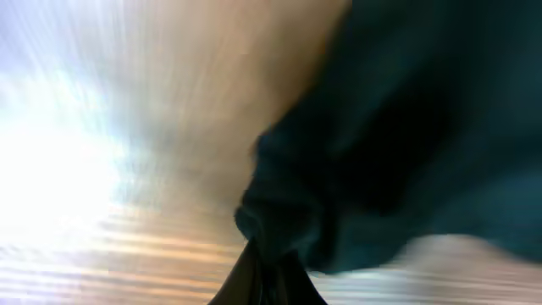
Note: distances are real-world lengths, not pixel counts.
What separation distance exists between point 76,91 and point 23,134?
0.094 feet

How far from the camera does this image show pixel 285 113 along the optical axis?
12.5cm

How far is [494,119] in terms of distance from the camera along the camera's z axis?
0.14 meters

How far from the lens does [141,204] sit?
13.2 centimetres

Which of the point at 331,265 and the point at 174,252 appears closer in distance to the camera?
the point at 174,252

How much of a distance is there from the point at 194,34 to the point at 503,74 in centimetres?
14.2

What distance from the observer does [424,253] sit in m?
0.19

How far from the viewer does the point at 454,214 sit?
0.557 ft

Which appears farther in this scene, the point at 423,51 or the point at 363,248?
the point at 363,248

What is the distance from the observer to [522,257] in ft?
0.70

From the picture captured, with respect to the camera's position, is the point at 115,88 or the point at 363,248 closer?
the point at 115,88

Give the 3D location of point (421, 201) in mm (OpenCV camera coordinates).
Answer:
(87, 28, 159)

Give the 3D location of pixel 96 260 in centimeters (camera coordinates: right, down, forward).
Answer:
(-9.1, 5.6, 14.1)

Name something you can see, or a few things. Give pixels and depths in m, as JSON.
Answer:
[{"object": "dark fabric", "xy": [381, 135], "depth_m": 0.135}]

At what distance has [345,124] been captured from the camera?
0.13 m

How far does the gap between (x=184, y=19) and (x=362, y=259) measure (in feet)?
0.55

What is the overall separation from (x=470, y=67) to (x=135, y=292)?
8.27 inches

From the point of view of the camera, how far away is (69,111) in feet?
0.35
